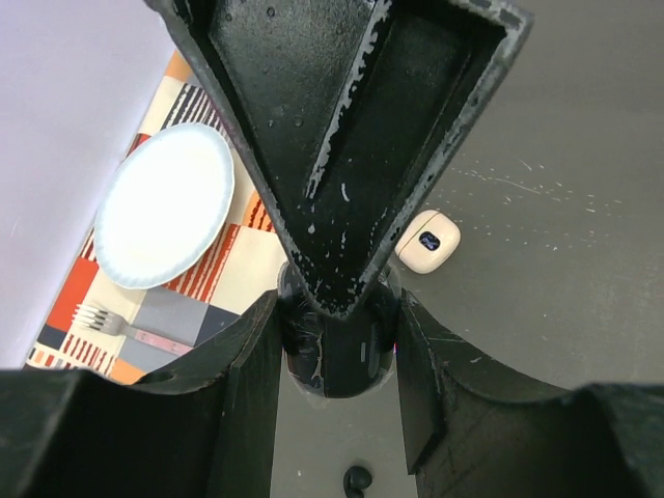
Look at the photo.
* **camera-to-surface at (249, 79) distance:** 3 inches
* **nearer item, the surface at (500, 106) vs the surface at (205, 447):** the surface at (205, 447)
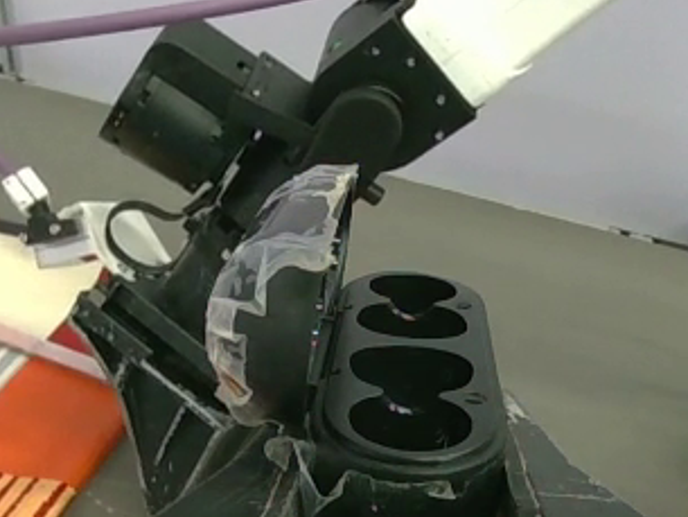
* **camera-to-surface at (411, 319) distance:** 6 inches
* **nearer item, the surface at (102, 319) vs the surface at (616, 93):** the surface at (102, 319)
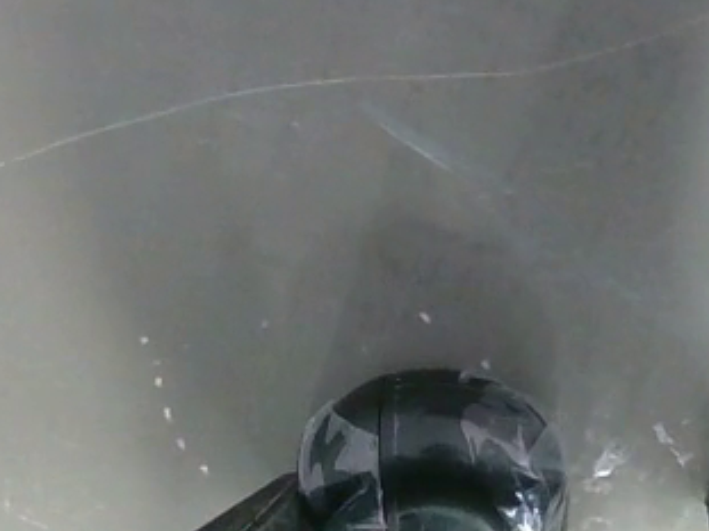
* **camera-to-surface at (183, 37) distance:** 5 inches
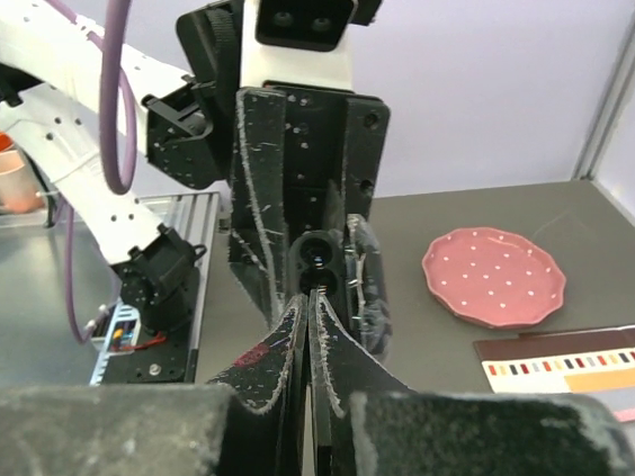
* **camera-to-surface at (396, 159) distance:** 33 inches
